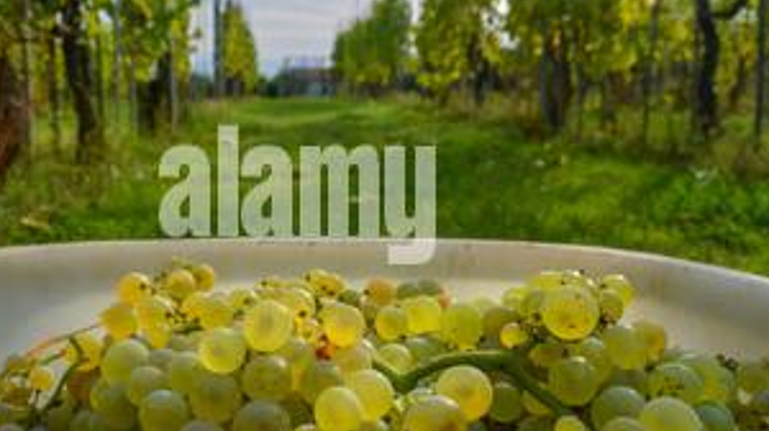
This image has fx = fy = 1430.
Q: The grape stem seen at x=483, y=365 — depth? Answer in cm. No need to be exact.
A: 35 centimeters
